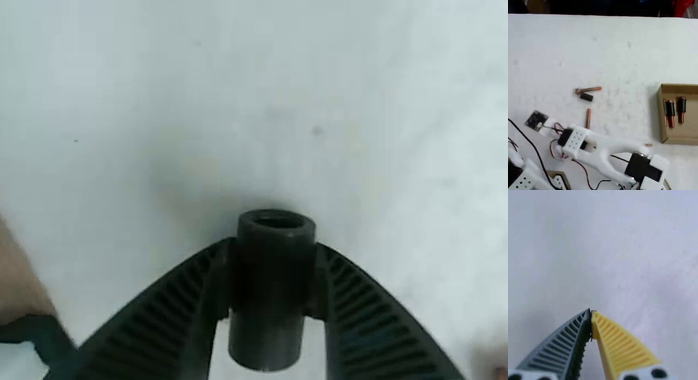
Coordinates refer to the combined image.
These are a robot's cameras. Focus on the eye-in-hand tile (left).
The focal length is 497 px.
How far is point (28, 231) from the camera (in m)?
0.126
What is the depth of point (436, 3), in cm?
11.0
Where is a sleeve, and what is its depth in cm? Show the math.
Pixel: (273, 298)
Opposite edges: (267, 371), (278, 209)
Apparent span = sqrt((278 - 267)**2 + (371 - 209)**2) = 162 px
Actual span ~ 3.9 cm
Depth = focal length * actual span / apparent span = 497 * 3.9 / 162 = 12.0 cm
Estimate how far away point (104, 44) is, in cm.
11.4
